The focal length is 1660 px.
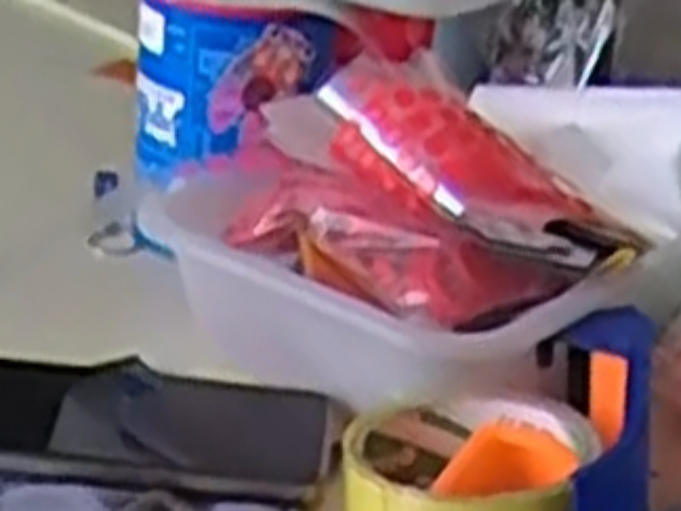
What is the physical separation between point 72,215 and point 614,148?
0.277m

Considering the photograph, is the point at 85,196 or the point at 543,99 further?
the point at 85,196

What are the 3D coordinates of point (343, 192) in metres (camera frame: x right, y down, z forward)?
(0.001, -0.025, 0.663)

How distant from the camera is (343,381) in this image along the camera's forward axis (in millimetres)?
640

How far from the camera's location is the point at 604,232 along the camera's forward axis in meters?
0.700

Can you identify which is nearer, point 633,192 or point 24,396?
point 24,396

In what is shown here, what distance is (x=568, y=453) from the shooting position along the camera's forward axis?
578 mm

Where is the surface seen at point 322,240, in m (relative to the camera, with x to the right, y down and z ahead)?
(-0.007, -0.006, 0.664)

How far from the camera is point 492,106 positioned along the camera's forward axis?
781mm

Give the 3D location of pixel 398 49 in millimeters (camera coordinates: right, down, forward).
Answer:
(28, -98, 796)

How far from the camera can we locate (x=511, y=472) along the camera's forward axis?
1.937 feet

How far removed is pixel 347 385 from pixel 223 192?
4.32 inches

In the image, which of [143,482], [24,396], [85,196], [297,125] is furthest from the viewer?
[85,196]

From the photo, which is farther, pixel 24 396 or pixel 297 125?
pixel 297 125

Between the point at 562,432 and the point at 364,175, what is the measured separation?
0.476 feet

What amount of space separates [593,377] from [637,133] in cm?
16.7

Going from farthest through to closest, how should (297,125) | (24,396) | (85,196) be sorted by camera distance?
1. (85,196)
2. (297,125)
3. (24,396)

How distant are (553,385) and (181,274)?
16.1cm

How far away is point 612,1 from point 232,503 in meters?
0.411

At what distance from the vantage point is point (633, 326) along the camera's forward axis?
2.013ft

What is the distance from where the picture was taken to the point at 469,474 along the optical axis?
23.58 inches

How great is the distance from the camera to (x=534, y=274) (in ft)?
2.089

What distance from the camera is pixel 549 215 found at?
0.699 metres
